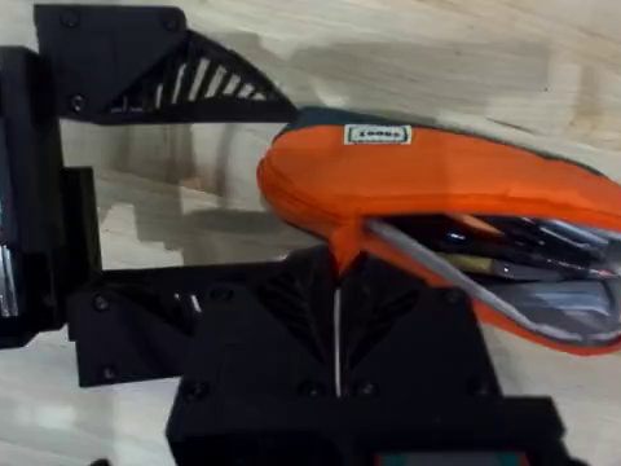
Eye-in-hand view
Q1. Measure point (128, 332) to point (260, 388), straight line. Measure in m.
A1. 0.077 m.

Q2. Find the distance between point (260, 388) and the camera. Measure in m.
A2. 0.129 m.

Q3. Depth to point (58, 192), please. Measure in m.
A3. 0.181 m.

